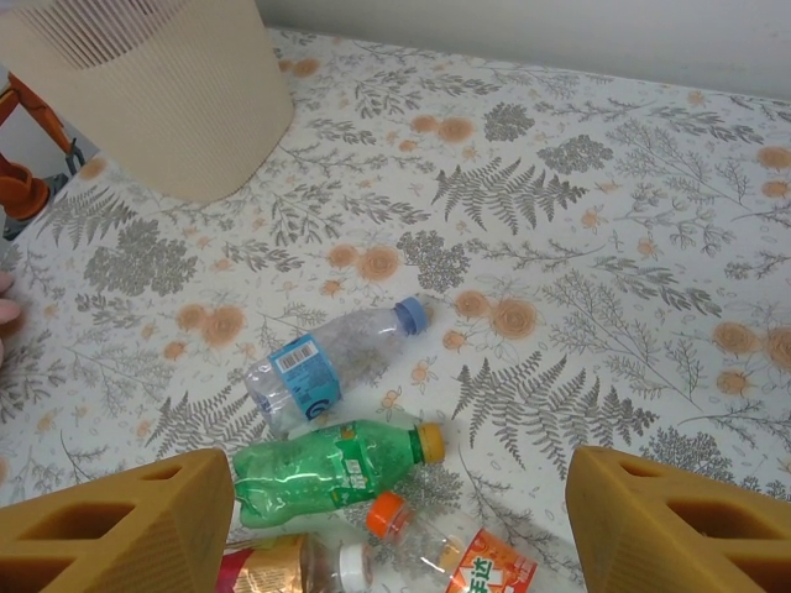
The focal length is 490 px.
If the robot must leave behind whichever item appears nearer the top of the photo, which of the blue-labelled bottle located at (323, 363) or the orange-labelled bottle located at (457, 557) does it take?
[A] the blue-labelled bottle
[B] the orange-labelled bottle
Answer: [B]
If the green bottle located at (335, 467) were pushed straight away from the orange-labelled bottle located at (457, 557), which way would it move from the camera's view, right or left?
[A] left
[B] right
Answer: [A]
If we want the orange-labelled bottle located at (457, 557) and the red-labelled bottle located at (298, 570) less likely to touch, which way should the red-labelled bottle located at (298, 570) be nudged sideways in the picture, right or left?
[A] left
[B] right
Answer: [A]
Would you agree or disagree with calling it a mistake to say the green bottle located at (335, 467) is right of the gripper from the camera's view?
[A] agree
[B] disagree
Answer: [A]
